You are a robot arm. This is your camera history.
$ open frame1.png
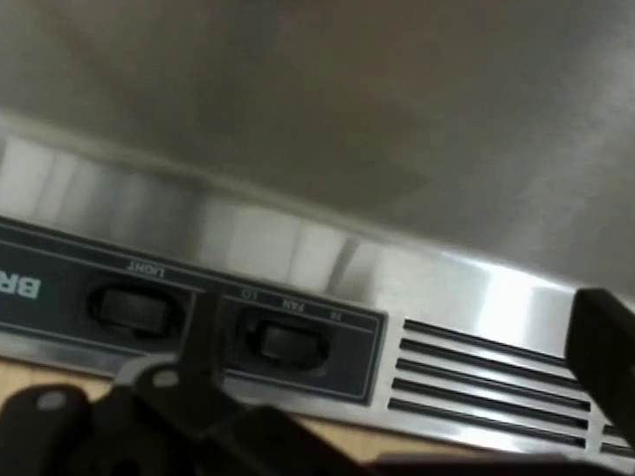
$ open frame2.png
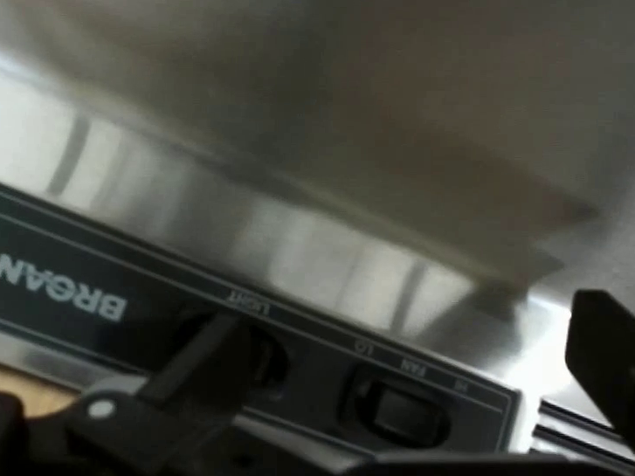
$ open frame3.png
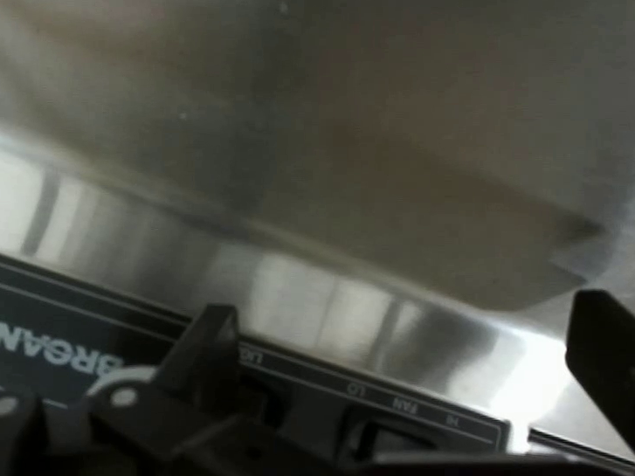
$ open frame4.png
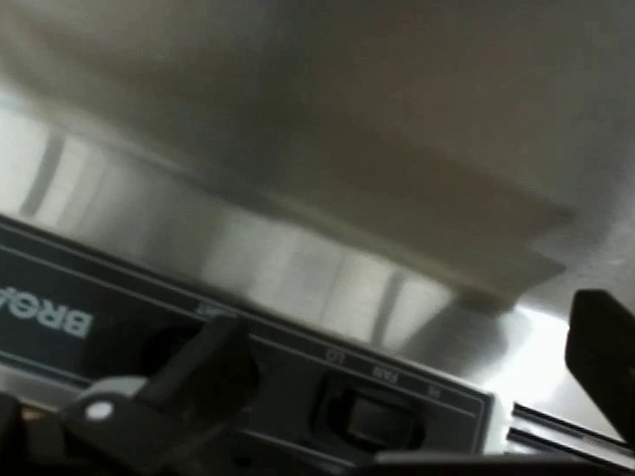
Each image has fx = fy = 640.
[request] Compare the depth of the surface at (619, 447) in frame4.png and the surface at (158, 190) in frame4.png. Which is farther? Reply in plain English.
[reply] Comparing the surface at (158, 190) in frame4.png and the surface at (619, 447) in frame4.png, the more distant object is the surface at (619, 447) in frame4.png.
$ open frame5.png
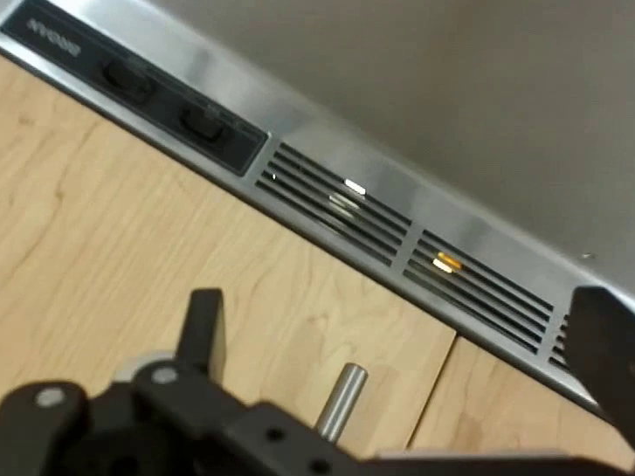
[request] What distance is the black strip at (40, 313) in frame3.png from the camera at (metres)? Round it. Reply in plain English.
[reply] The camera's distance to the black strip at (40, 313) in frame3.png comes out to 0.14 m.
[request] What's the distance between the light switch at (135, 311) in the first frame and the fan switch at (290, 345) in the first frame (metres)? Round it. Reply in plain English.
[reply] The distance separating the light switch at (135, 311) in the first frame and the fan switch at (290, 345) in the first frame is roughly 0.05 m.
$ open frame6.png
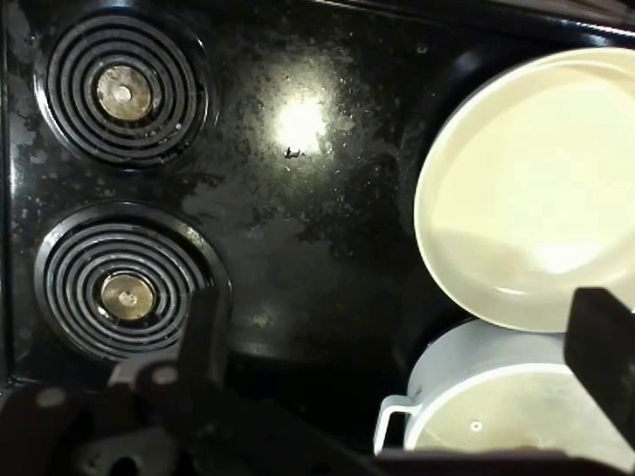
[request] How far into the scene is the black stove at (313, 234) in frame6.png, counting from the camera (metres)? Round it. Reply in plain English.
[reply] The depth at the black stove at (313, 234) in frame6.png is 0.71 m.
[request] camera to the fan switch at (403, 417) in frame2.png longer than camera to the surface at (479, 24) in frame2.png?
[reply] Yes
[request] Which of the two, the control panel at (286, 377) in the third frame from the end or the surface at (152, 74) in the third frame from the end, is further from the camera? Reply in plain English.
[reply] Of the control panel at (286, 377) in the third frame from the end and the surface at (152, 74) in the third frame from the end, the one sitting further away is the control panel at (286, 377) in the third frame from the end.
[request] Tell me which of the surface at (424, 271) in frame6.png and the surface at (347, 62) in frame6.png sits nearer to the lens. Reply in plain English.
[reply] Of the surface at (424, 271) in frame6.png and the surface at (347, 62) in frame6.png, the one in front from the camera's view is the surface at (347, 62) in frame6.png.
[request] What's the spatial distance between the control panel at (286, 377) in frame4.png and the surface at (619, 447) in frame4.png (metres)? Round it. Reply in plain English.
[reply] As the crow flies, the control panel at (286, 377) in frame4.png to the surface at (619, 447) in frame4.png is 0.10 m.
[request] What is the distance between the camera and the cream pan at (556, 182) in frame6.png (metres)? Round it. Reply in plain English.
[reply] From where the picture was taken, the cream pan at (556, 182) in frame6.png is about 0.68 m away.
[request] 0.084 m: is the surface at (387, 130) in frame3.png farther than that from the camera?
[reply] Yes
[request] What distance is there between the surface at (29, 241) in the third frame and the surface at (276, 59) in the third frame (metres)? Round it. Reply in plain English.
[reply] A straight line from the surface at (29, 241) in the third frame to the surface at (276, 59) in the third frame would be 0.07 m long.
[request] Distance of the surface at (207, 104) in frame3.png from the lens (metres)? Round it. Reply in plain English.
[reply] In camera coordinates, the surface at (207, 104) in frame3.png has a depth of 0.13 m.
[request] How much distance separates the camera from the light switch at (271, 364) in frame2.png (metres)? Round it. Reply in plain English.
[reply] In camera coordinates, the light switch at (271, 364) in frame2.png has a depth of 0.15 m.
